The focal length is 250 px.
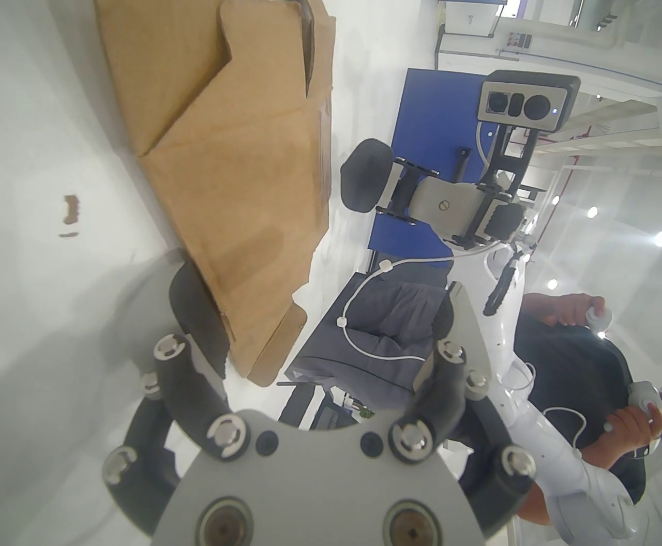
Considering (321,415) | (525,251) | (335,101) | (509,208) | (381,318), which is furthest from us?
(321,415)

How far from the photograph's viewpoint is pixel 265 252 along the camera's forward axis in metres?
0.138

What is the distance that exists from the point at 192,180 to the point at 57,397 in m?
0.083

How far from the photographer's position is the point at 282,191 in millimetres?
134

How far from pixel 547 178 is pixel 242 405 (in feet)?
25.895

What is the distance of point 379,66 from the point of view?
282mm

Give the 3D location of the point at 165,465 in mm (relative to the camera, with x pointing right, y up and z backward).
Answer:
(-46, -56, -68)

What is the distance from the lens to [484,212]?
180 mm

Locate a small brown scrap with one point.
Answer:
(74, 210)

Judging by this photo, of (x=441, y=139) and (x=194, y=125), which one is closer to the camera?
(x=194, y=125)

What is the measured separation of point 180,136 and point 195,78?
0.061 ft

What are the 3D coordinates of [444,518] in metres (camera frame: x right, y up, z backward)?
(0.025, -0.049, -0.046)

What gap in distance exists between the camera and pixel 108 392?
89 millimetres

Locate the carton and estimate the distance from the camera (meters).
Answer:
(232, 181), 0.101 meters

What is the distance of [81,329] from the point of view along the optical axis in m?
0.075

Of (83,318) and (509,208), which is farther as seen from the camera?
(509,208)

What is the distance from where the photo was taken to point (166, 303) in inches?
3.34

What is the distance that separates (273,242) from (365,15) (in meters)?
0.229

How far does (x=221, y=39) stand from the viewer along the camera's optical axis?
0.262ft
